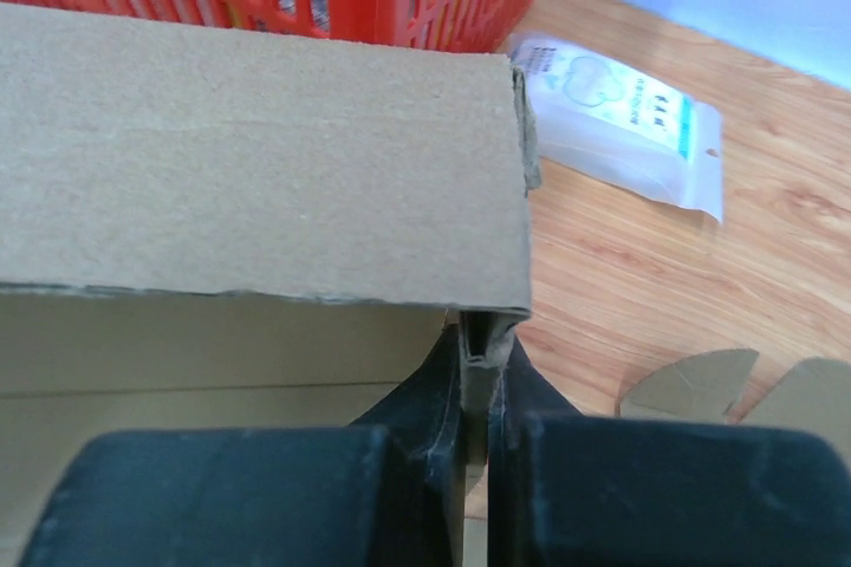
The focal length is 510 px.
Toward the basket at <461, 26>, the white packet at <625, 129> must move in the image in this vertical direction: up.
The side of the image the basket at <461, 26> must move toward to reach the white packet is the right.
